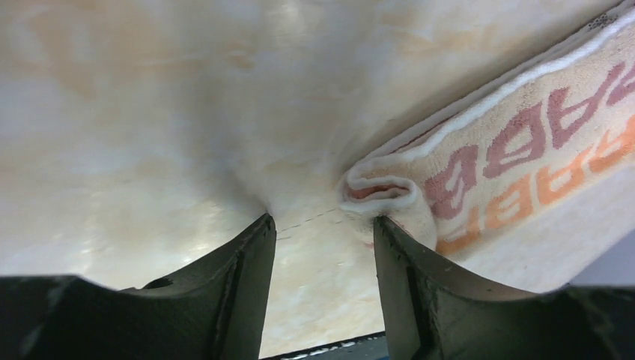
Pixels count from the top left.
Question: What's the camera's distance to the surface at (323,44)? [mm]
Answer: 110 millimeters

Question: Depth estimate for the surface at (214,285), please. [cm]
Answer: 7.1 centimeters

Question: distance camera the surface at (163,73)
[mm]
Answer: 95 millimeters

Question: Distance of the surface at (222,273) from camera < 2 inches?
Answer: no

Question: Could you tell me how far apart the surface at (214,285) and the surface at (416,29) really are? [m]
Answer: 0.111 meters

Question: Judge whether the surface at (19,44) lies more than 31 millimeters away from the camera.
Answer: yes

